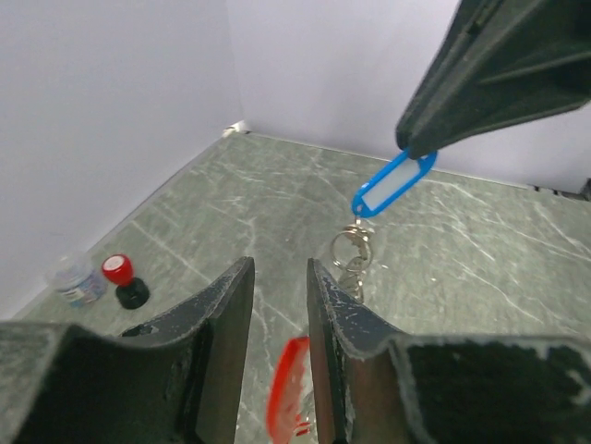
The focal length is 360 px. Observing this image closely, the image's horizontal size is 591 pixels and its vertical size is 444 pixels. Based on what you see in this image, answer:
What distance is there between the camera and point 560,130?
59.5 centimetres

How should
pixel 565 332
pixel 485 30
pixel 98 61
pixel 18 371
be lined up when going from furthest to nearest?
pixel 98 61 > pixel 565 332 > pixel 485 30 > pixel 18 371

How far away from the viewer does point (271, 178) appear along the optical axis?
69.1cm

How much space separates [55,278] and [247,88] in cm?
55.1

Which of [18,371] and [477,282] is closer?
[18,371]

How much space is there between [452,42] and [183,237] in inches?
20.27

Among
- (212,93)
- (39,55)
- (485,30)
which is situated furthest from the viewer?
(212,93)

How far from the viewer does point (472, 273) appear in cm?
49.7

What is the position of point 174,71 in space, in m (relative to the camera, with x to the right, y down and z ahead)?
(-0.219, -0.277, 0.653)

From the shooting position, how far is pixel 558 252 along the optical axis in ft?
1.69

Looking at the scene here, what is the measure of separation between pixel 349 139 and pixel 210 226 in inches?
14.44

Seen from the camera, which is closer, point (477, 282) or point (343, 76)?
point (477, 282)

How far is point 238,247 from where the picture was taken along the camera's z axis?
56.1cm

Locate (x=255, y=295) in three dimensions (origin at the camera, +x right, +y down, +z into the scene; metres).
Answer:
(-0.053, 0.097, 0.493)

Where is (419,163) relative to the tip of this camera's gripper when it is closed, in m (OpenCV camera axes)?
(0.055, -0.046, 0.013)

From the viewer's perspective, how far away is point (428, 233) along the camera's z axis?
1.831 ft

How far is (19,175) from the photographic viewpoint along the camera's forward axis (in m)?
0.47

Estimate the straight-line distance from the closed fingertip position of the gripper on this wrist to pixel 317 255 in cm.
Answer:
39.2

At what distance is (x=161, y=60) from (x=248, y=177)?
252 mm

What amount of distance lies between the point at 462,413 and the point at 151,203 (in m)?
0.69

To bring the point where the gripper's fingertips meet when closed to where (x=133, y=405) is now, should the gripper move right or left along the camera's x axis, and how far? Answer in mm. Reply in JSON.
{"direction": "left", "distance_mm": 22}

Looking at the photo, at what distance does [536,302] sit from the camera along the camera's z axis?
45.6 centimetres

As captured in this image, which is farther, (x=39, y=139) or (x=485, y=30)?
(x=39, y=139)

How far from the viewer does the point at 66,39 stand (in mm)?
475

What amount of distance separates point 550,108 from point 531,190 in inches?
21.94

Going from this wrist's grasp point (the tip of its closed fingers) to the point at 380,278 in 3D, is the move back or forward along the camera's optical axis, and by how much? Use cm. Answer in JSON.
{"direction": "forward", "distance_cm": 35.2}

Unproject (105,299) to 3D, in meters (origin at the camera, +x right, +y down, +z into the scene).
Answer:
(-0.265, 0.105, 0.503)
